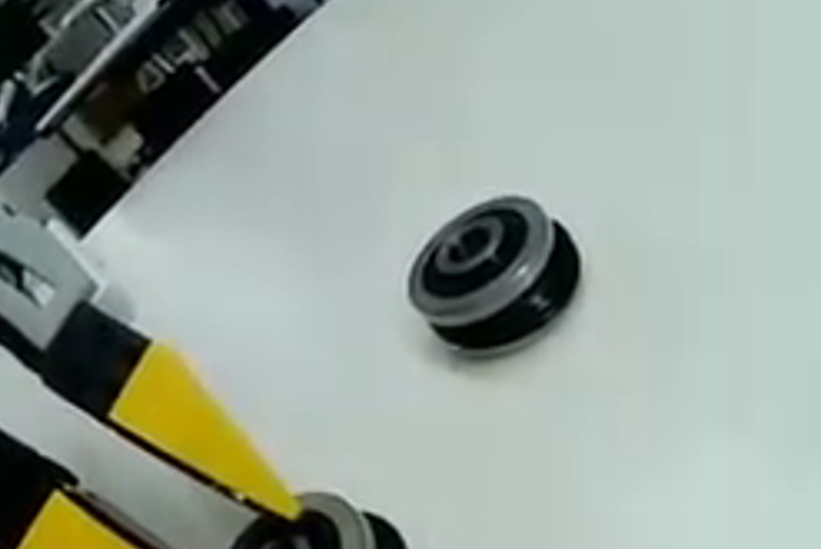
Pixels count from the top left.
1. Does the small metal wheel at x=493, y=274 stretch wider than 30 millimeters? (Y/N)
Y.
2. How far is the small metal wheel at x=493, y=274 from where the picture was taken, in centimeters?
16.6 centimeters.
